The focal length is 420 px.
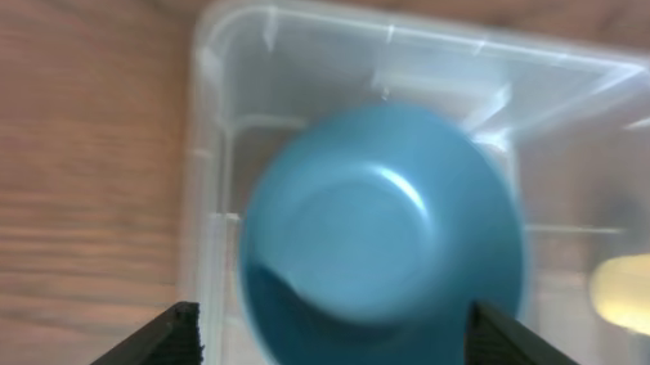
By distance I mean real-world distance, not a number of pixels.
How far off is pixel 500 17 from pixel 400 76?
0.772 feet

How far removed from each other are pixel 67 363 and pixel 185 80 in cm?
21.0

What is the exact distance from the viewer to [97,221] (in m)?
0.285

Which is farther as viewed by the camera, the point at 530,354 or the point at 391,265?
the point at 391,265

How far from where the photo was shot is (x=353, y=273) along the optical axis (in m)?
0.299

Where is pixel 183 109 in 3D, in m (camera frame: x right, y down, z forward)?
(-0.107, -0.055, 0.313)

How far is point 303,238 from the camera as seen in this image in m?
0.290

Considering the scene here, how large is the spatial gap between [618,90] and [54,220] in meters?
0.377

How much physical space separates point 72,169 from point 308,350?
20.1cm

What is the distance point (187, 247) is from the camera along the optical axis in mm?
299

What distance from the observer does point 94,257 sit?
0.923 ft

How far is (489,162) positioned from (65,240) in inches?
11.11

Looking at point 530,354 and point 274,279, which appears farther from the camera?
point 274,279

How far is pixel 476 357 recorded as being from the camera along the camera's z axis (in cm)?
8.1

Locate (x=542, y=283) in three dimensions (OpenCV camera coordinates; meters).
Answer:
(0.194, 0.090, 0.374)

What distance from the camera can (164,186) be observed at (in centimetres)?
30.1

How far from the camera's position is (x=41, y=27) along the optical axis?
295 millimetres

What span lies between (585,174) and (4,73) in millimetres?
495

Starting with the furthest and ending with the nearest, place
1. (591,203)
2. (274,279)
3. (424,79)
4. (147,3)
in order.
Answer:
(591,203) > (147,3) > (274,279) > (424,79)

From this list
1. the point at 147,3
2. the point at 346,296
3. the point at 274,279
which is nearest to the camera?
the point at 274,279

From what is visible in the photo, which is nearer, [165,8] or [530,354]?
[530,354]

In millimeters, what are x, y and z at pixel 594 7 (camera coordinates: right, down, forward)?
(292, -191, 448)

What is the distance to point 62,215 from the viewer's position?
28.0 cm
